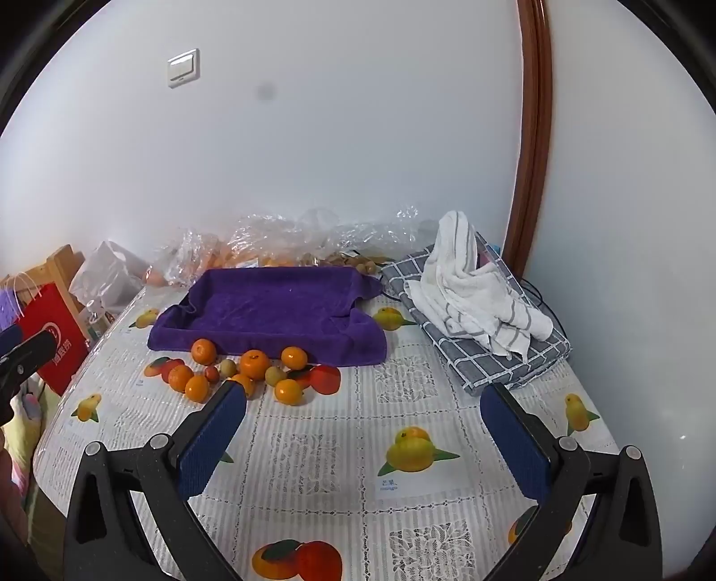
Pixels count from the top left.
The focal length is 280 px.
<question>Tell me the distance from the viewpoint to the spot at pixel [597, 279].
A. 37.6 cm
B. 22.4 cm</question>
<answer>A</answer>
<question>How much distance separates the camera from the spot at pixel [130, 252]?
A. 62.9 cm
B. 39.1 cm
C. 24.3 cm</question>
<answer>A</answer>
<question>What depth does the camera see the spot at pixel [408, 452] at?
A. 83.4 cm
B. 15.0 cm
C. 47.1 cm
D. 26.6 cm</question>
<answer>D</answer>
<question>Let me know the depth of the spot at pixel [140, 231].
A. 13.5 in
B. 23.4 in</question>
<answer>B</answer>
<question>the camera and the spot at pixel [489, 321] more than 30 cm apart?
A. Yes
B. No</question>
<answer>A</answer>
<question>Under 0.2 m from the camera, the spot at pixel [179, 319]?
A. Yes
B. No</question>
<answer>B</answer>
